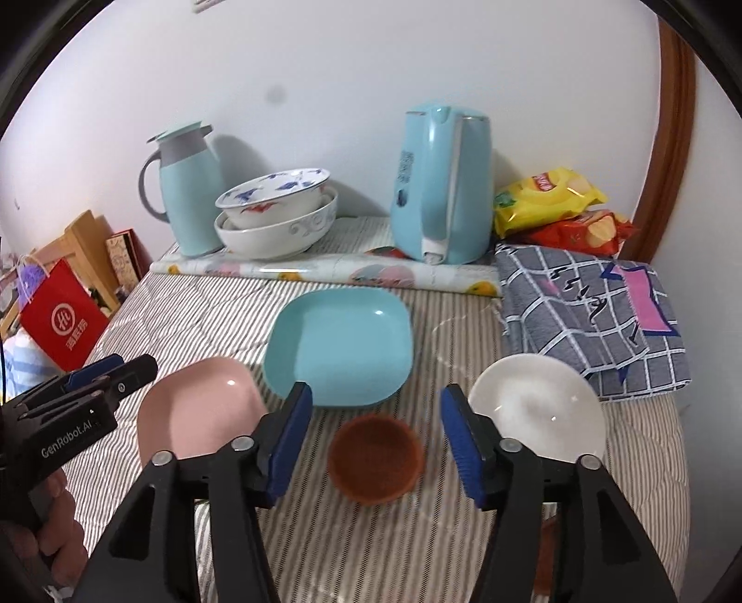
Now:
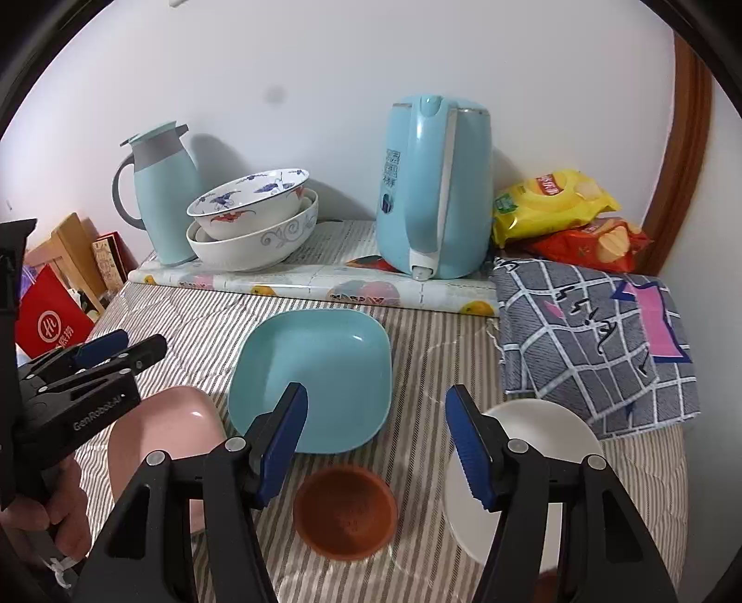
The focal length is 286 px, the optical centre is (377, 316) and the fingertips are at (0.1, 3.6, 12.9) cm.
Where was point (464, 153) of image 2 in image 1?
[468, 155]
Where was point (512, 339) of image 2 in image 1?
[513, 311]
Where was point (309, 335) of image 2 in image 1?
[336, 311]
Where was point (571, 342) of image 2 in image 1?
[565, 312]
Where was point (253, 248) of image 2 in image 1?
[281, 237]
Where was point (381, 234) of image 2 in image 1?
[396, 225]
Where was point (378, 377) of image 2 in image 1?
[399, 345]
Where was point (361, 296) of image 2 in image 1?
[380, 279]
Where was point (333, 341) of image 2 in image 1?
[357, 316]
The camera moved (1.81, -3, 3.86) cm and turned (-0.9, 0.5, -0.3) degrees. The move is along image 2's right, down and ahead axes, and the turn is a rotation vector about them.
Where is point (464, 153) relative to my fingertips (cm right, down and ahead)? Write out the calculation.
Match in image 1: (468, 155)
Lens distortion: too large to triangulate
Depth: about 23.5 cm
Right of the camera: about 8.4 cm
Down from the camera: about -15.7 cm
From the fingertips = (right, down, depth) - fingertips = (8.4, -15.7, 23.5) - (0.1, 3.6, 12.9) = (8.3, -19.3, 10.6) cm
If I closed now, would that point be between the fingertips? no
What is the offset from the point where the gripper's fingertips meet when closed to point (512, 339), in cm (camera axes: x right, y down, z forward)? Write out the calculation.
Match in image 1: (513, 311)
Lens distortion: too large to triangulate
Depth: about 24.3 cm
Right of the camera: about 12.5 cm
Down from the camera: about 2.2 cm
From the fingertips = (right, down, depth) - fingertips = (12.5, 2.2, 24.3) - (0.1, 3.6, 12.9) = (12.4, -1.4, 11.4) cm
If I closed now, would that point be between the fingertips? no
